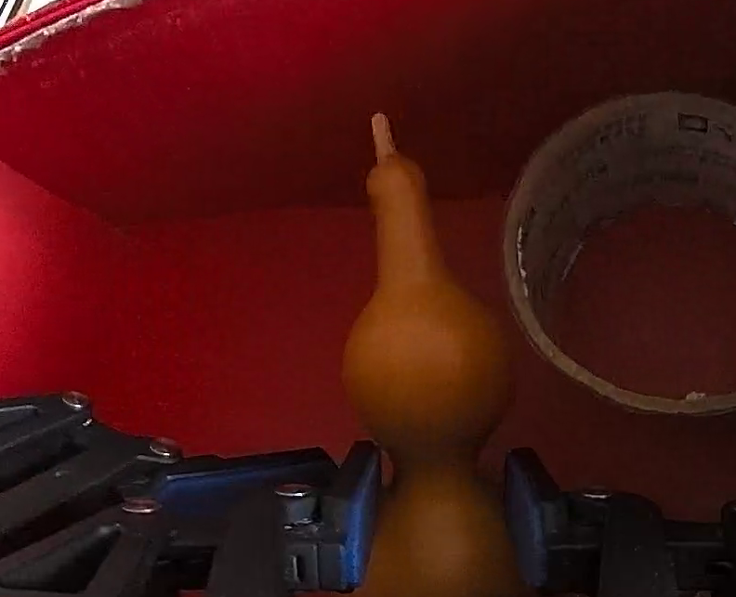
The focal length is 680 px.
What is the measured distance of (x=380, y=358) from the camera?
13.4cm

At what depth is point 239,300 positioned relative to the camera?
0.880ft

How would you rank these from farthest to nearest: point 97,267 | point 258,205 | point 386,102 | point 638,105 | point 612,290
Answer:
point 97,267, point 258,205, point 612,290, point 386,102, point 638,105

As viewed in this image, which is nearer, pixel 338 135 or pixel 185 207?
pixel 338 135

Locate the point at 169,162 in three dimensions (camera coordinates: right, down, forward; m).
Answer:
(-0.072, -0.048, 0.239)

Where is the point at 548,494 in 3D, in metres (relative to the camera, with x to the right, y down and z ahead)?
(0.028, 0.031, 0.104)

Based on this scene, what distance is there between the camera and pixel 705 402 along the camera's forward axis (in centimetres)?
13.2

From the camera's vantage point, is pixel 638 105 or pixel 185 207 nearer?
pixel 638 105

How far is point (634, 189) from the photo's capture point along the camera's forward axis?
0.199m

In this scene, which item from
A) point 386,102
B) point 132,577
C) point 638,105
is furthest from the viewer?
point 386,102

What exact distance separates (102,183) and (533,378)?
7.20 inches

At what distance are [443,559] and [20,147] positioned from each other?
0.708 feet

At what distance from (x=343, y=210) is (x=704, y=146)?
0.135 metres

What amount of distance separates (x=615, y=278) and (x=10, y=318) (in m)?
0.231

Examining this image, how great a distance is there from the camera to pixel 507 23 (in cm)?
14.6

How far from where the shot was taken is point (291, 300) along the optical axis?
0.846 ft

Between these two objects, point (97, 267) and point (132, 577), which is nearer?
point (132, 577)

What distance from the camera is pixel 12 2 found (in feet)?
1.491

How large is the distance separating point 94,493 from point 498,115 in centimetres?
14.0

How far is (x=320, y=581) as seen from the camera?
0.093 meters

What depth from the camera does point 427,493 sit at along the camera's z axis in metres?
0.128

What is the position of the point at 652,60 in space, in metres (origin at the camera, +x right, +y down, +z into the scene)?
(0.067, -0.057, 0.148)

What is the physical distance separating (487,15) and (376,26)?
1.04 inches
